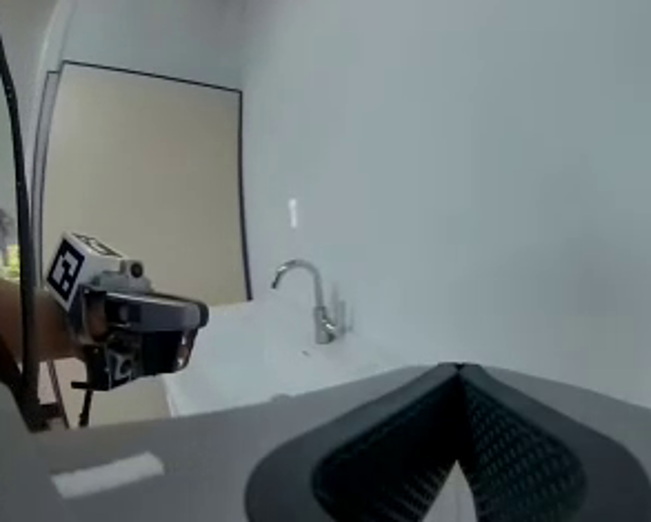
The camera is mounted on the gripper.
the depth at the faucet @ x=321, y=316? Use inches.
Depth: 43.0 inches.
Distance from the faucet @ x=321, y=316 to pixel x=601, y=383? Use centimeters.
80.1 centimeters
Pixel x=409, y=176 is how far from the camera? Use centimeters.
76.9 centimeters.
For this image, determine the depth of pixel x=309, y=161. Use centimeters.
Maybe 117.8 centimeters.
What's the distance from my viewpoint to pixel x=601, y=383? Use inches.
Pixel x=601, y=383 sits about 17.3 inches away.
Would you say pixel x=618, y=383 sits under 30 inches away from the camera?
Yes
